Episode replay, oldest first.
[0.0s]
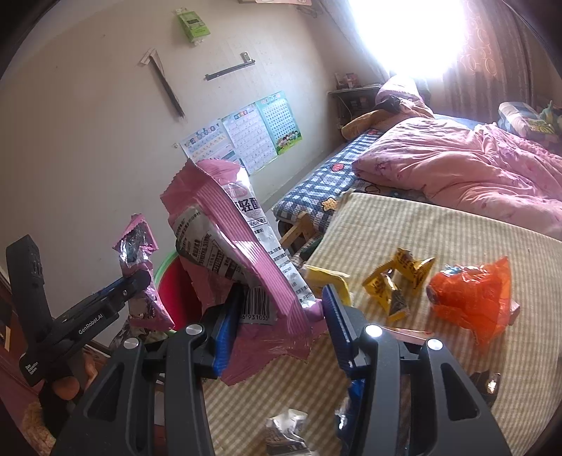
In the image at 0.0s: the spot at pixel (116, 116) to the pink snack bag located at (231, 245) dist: 159.3 centimetres.
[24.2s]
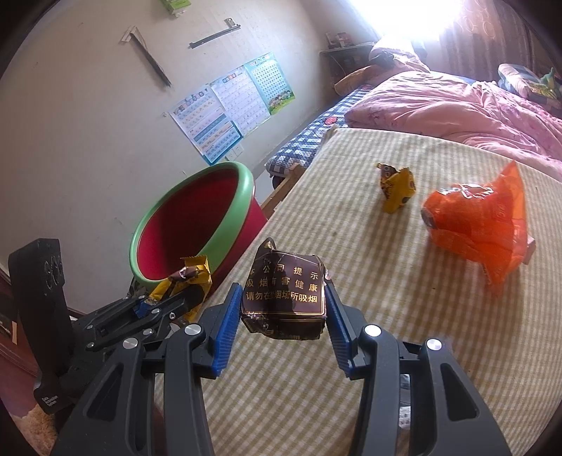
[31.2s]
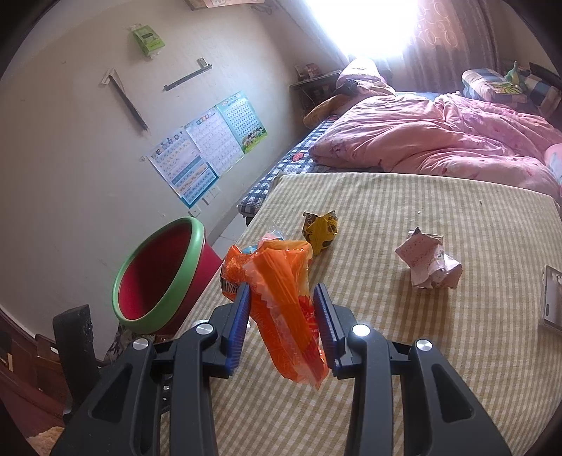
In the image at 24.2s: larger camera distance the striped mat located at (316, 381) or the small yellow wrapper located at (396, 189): The small yellow wrapper.
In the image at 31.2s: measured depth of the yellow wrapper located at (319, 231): 25.9 centimetres.
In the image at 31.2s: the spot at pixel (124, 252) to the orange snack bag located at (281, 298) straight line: 168.1 centimetres.
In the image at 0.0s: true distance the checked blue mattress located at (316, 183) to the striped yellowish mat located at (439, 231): 92.2 centimetres.
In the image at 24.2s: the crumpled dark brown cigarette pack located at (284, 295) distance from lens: 10.7 centimetres.
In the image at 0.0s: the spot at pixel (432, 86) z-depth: 157.1 centimetres.
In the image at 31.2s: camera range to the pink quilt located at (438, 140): 62.7 centimetres.
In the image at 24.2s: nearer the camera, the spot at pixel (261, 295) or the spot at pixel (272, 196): The spot at pixel (261, 295).
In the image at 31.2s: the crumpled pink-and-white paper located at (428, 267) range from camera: 17.1 centimetres.
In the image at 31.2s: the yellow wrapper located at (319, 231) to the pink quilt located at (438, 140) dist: 78.4 centimetres.
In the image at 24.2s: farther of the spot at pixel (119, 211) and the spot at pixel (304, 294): The spot at pixel (119, 211).
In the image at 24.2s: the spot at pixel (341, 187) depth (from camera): 27.1 centimetres.
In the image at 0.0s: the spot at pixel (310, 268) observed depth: 25.9 centimetres.
